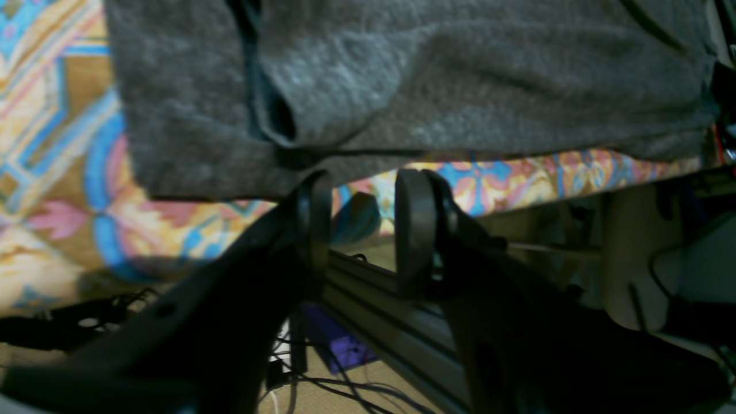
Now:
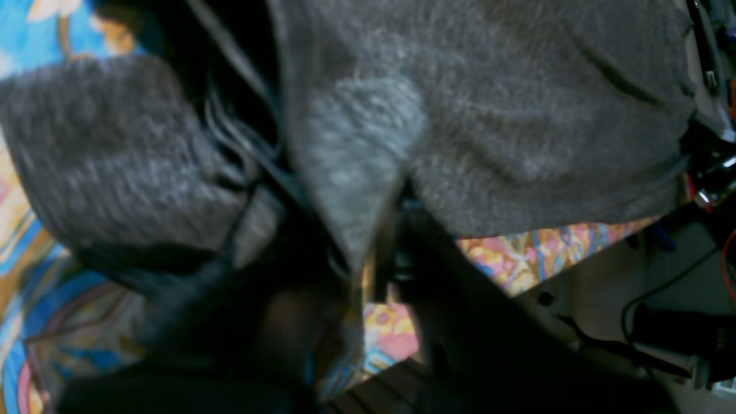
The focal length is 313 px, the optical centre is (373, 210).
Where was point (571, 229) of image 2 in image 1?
[593, 153]
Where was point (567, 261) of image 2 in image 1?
[587, 183]
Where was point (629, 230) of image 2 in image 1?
[656, 173]
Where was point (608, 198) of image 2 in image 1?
[631, 127]
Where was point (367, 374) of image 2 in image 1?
[394, 225]
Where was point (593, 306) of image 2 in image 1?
[622, 293]
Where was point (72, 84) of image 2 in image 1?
out of view
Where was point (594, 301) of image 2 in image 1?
[624, 288]
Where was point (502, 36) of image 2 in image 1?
out of view
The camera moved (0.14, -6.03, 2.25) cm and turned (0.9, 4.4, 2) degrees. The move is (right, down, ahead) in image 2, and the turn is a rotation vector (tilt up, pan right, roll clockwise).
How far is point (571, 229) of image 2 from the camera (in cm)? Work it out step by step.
In image 1: (593, 153)
Lens distortion: small
Corrected for the turn = (593, 153) rotated by (-0.9, -4.4, -2) degrees = (556, 154)
Shift in y = 154 - 229 = -75 px
Pixels from centre = 154 - 210 = -56 px
Depth = (focal length * move down - pixels from centre * move ahead) / shift = (313 * (-6.03) - (-56) * 2.25) / (-75) = (-1887.39 - (-126)) / (-75) = -1761.39 / (-75) = 23.5 cm
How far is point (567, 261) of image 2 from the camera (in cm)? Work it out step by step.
In image 1: (587, 183)
Lens distortion: small
Corrected for the turn = (587, 183) rotated by (-0.9, -4.4, -2) degrees = (552, 182)
Shift in y = 182 - 261 = -79 px
Pixels from centre = 182 - 210 = -28 px
Depth = (focal length * move down - pixels from centre * move ahead) / shift = (313 * (-6.03) - (-28) * 2.25) / (-79) = (-1887.39 - (-63)) / (-79) = -1824.39 / (-79) = 23.1 cm
